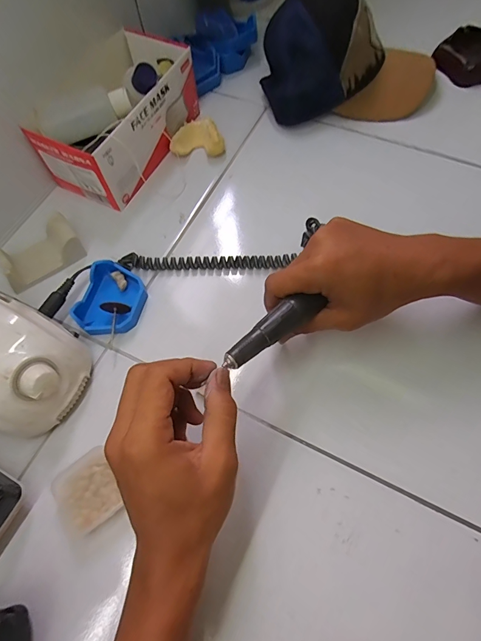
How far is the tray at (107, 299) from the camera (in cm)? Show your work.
Opposite edges: (123, 266), (90, 335)
True size ≈ 8.1 cm
Apparent size = √((123 - 90)² + (335 - 266)²) = 76 px
Focal length ≈ 370 px
Depth = focal length · true size / apparent size = 370 · 8.1 / 76 = 39.4 cm
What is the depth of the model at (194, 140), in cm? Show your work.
Opposite edges: (170, 141), (224, 141)
True size ≈ 7.1 cm
Apparent size = 224 - 170 = 54 px
Depth = focal length · true size / apparent size = 370 · 7.1 / 54 = 48.6 cm
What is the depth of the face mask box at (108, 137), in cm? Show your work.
Opposite edges: (179, 42), (62, 188)
True size ≈ 23.1 cm
Apparent size = √((179 - 62)² + (188 - 42)²) = 187 px
Depth = focal length · true size / apparent size = 370 · 23.1 / 187 = 45.7 cm
